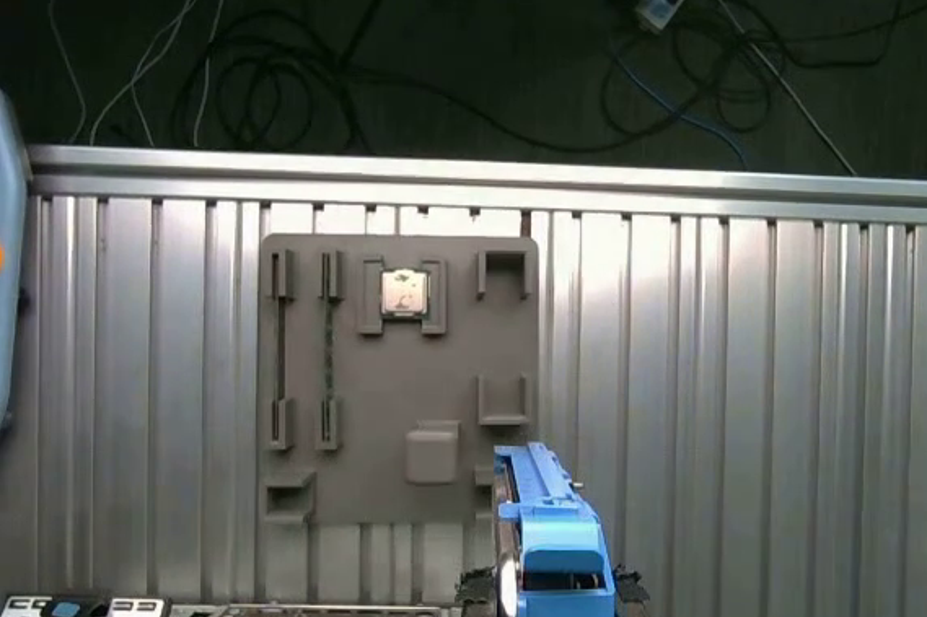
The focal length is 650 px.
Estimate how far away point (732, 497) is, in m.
0.51
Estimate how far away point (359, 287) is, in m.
0.47
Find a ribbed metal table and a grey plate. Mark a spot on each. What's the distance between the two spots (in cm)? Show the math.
Ribbed metal table: at (781, 419), depth ≈ 51.7 cm
Grey plate: at (398, 381), depth ≈ 48.5 cm
Offset in the image plane ≈ 30.3 cm
Depth offset = 51.7 - 48.5 = 3.2 cm
Total distance = sqrt(offset in the image plane^2 + depth offset^2) = sqrt(30.3^2 + 3.2^2) = 30.5 cm
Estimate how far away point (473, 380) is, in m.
0.49
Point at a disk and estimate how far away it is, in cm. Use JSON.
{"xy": [551, 510], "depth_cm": 15.5}
